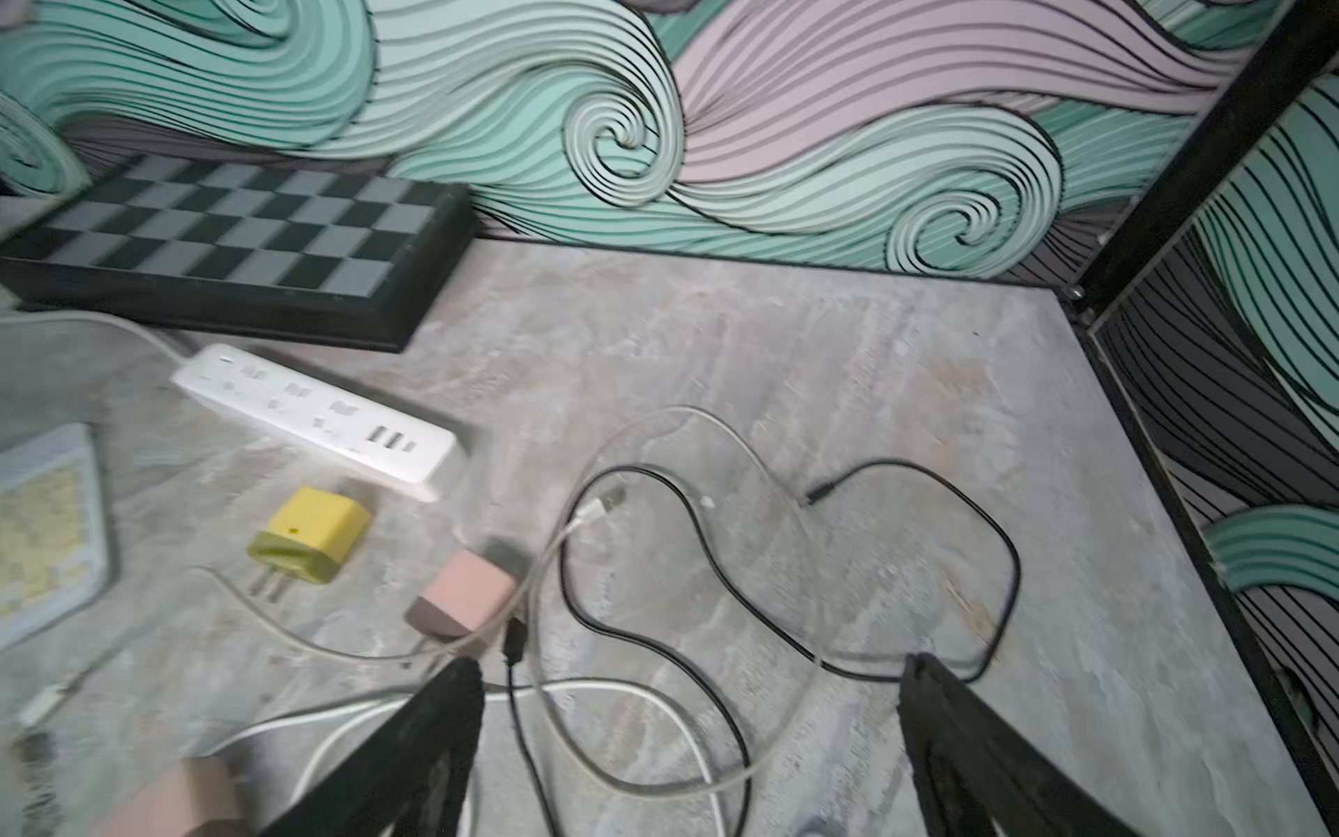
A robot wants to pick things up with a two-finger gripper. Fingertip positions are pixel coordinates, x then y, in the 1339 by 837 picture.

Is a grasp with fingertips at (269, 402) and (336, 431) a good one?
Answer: No

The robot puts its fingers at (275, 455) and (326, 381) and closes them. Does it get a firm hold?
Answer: Yes

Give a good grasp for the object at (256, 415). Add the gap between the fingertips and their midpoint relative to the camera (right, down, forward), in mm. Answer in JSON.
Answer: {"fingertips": [[248, 456], [379, 393]], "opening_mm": 88, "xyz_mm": [-267, 6, 342]}

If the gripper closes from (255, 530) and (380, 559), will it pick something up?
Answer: Yes

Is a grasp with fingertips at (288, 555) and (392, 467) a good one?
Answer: No

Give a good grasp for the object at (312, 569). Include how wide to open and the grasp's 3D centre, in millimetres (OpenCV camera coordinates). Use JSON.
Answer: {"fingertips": [[263, 580], [373, 502]], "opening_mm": 67, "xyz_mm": [-226, 73, 294]}

